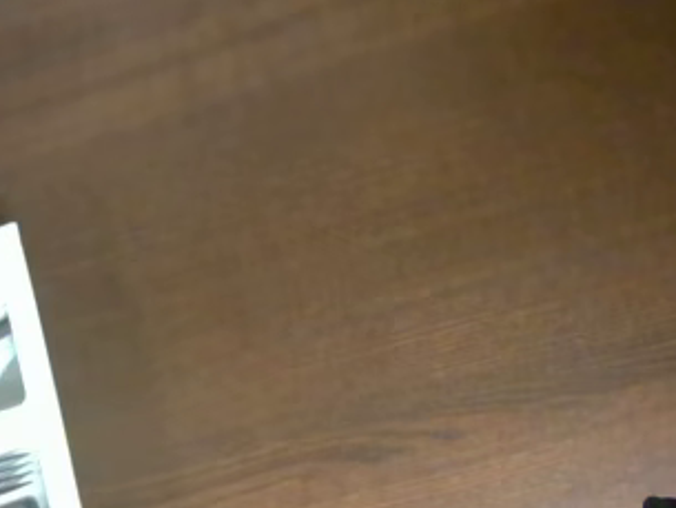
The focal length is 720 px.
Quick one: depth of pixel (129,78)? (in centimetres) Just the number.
52.9
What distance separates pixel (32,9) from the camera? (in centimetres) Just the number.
54.7
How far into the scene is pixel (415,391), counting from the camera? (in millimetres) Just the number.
465
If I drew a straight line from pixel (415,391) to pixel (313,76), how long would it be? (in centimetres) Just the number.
23.5
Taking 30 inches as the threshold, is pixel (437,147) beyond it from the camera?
No.
